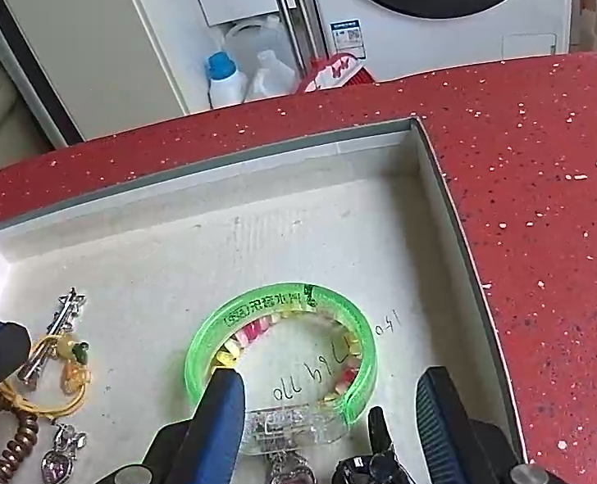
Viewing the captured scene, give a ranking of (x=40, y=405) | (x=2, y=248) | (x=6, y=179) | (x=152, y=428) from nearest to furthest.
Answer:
1. (x=152, y=428)
2. (x=40, y=405)
3. (x=2, y=248)
4. (x=6, y=179)

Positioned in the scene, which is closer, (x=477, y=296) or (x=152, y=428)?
(x=477, y=296)

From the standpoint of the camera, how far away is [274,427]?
16.1cm

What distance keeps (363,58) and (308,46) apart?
0.13m

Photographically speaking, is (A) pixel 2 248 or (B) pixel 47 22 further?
(B) pixel 47 22

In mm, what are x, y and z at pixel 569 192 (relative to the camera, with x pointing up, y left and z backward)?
(27, -141, -235)

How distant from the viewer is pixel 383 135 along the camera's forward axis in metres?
0.25

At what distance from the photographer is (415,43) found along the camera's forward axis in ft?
3.54

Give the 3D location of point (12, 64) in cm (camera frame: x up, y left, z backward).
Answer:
(36.6, 58.9, -87.1)

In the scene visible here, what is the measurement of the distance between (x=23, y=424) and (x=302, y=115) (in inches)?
10.11

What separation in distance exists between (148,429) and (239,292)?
79 mm

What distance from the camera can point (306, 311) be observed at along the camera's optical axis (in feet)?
0.71

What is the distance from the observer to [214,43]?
114.3 centimetres

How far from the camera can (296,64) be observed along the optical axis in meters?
1.11

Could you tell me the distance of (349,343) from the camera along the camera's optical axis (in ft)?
0.68

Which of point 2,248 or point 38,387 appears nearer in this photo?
point 38,387

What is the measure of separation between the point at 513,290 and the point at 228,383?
14.7 centimetres

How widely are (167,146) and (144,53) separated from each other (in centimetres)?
59.2

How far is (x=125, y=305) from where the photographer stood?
10.20 inches

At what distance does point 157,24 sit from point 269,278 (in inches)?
30.21

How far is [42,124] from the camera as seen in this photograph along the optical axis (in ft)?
3.33

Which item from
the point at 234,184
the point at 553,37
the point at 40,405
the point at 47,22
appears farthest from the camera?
the point at 553,37

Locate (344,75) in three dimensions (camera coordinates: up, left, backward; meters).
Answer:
(0.357, -0.095, -1.040)
